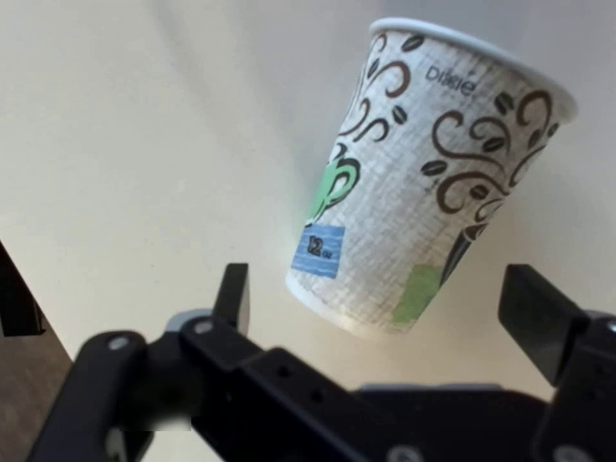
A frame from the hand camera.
Prompt: please estimate depth for the spot at pixel (287, 306)
Use mm. Roughly is fine. Say it as you would aloud.
Response: two hundred forty-seven millimetres

Prompt: Depth of the spot at pixel (552, 435) from the viewer (mm)? Roughly is fine. Say it as you would aloud.
Response: seventy-five millimetres

Prompt: Who is nearer to the camera, the spot at pixel (68, 139) or the spot at pixel (543, 253)?
Response: the spot at pixel (68, 139)

Prompt: what's the real distance the spot at pixel (70, 285) to the spot at pixel (68, 139)
Use mm. Roughly is fine. Say it as you would aloud.
Response: seventy-one millimetres

